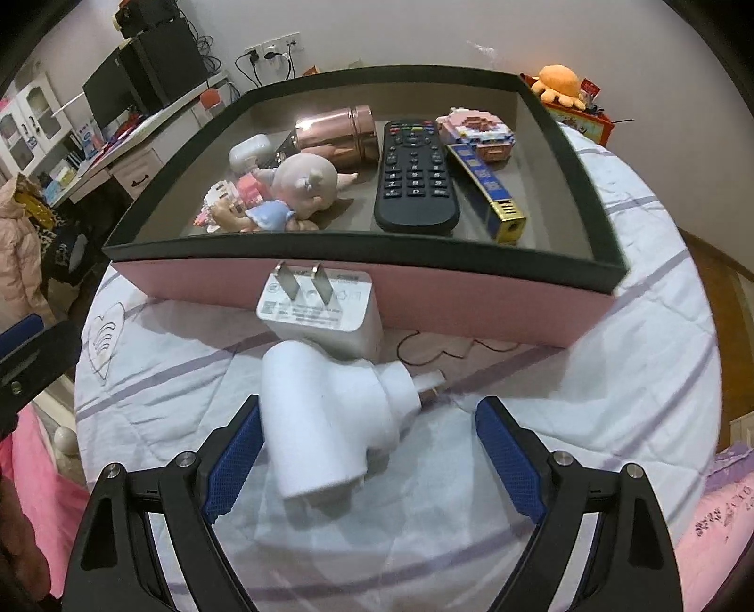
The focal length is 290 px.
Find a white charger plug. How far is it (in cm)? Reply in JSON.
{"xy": [325, 311], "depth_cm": 9.4}
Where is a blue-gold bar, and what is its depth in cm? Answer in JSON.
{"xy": [490, 193], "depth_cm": 13.5}
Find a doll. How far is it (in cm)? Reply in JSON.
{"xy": [302, 184], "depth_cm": 13.6}
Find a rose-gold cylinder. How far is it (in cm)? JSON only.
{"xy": [340, 137], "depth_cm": 16.1}
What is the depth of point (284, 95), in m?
0.225
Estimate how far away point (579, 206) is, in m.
0.100
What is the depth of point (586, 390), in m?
0.104
